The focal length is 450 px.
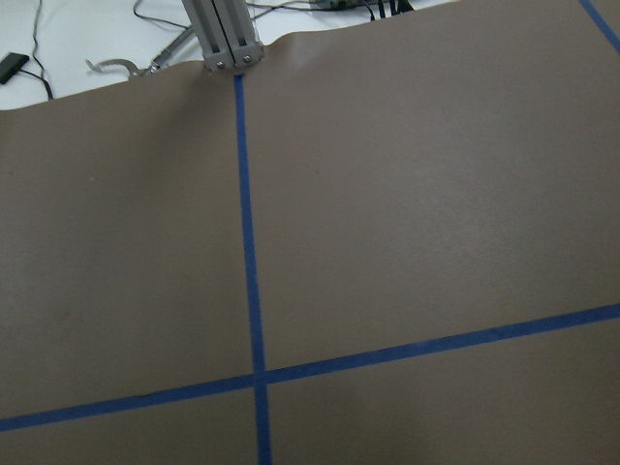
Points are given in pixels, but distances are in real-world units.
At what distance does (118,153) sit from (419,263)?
35.2 centimetres

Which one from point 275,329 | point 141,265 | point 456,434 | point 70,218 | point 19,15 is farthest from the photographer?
point 19,15

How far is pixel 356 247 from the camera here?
390 mm

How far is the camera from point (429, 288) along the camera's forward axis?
36.0cm

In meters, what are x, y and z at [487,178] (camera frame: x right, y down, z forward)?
(0.159, -0.047, 0.401)

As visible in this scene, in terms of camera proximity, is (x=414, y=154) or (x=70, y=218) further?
(x=70, y=218)

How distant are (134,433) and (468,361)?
0.260m

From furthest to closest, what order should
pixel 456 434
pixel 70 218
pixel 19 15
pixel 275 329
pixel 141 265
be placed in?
1. pixel 19 15
2. pixel 70 218
3. pixel 141 265
4. pixel 275 329
5. pixel 456 434

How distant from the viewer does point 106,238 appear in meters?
0.444

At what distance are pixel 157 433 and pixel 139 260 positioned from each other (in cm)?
15.8

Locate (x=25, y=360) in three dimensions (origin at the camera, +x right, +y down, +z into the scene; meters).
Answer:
(-0.251, 0.115, 0.393)

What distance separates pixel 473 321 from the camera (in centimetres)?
34.2

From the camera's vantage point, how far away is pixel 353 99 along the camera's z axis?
0.479 metres

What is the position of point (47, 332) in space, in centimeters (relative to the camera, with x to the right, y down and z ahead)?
(-23.7, 9.2, 40.2)

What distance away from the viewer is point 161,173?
0.475 m

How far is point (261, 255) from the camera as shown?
0.403 metres

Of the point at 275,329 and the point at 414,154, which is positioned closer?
the point at 275,329

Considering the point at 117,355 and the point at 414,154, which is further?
the point at 414,154

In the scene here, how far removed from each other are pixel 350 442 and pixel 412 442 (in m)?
0.043

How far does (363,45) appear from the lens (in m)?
0.519

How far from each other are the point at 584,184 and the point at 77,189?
0.500 metres

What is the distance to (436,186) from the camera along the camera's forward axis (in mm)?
406

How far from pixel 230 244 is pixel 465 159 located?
233mm
